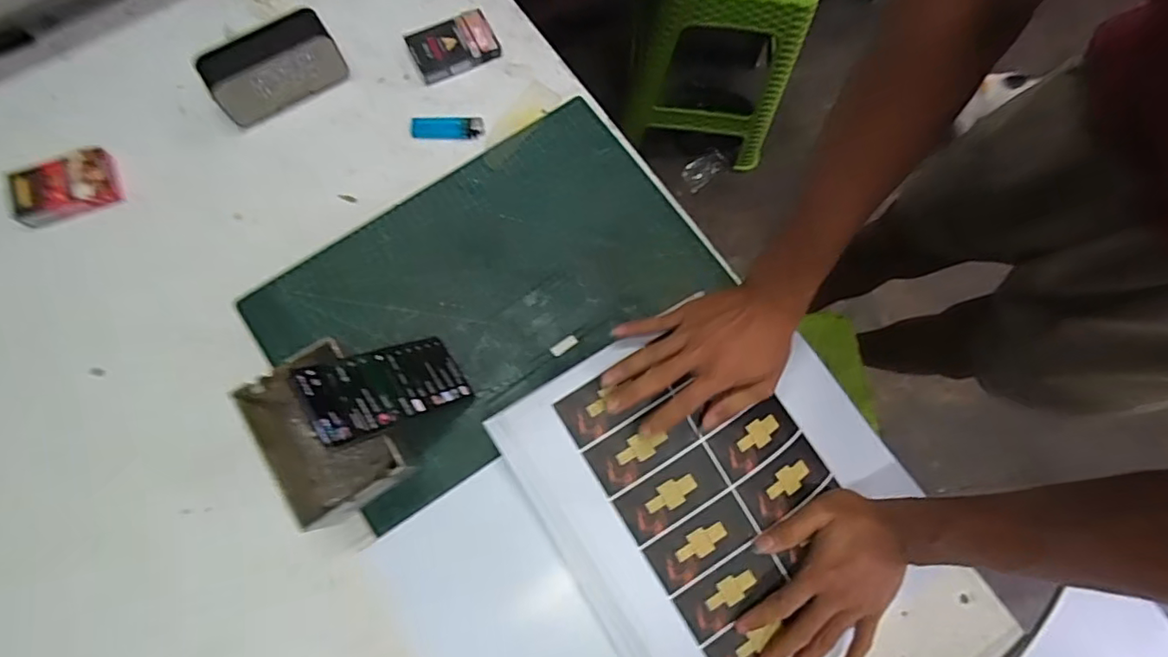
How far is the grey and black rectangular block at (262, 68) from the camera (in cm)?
63.0
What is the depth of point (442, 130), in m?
0.641
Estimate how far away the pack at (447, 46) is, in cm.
67.1
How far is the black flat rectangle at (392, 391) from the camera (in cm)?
50.2
